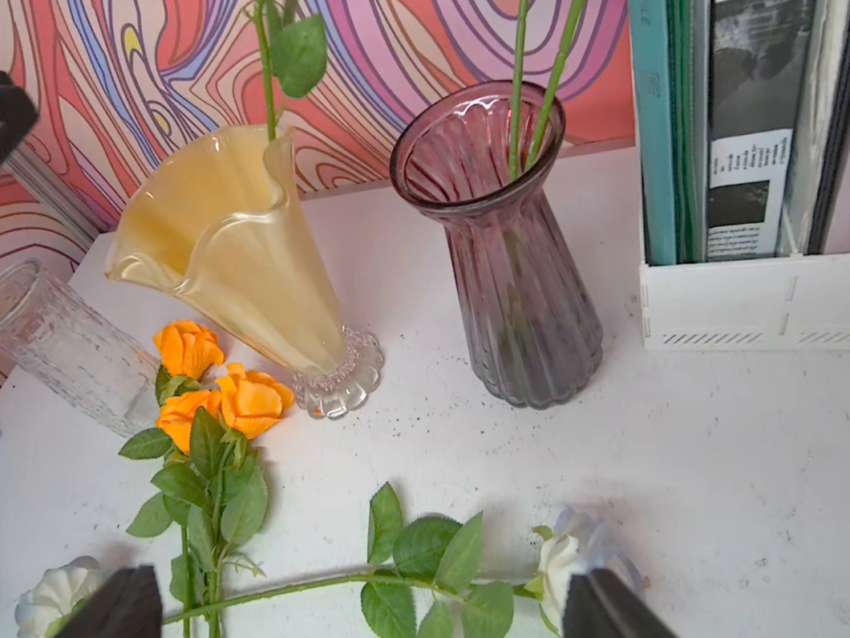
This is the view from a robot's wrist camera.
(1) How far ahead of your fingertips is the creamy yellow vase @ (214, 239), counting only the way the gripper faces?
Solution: 24.4 centimetres
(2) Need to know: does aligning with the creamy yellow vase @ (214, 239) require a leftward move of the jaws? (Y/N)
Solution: Y
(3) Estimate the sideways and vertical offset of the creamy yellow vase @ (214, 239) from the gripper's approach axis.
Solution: 9.9 centimetres left, 3.1 centimetres down
